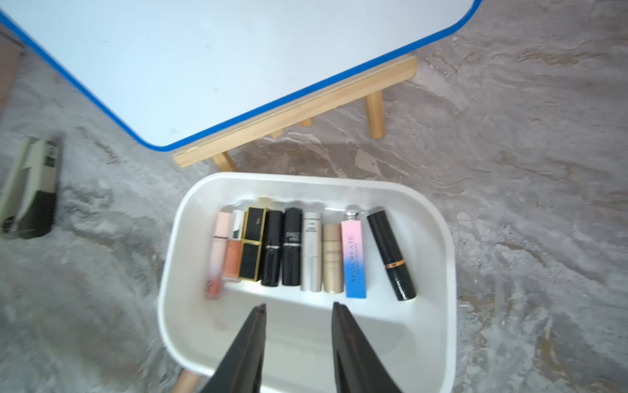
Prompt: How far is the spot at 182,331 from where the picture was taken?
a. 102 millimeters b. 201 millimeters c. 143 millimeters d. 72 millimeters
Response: b.

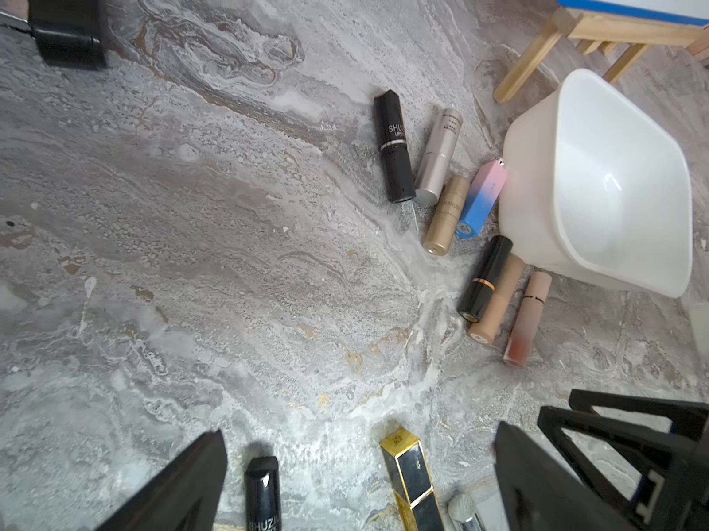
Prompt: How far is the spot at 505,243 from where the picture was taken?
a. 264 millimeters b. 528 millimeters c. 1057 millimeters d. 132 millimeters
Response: a.

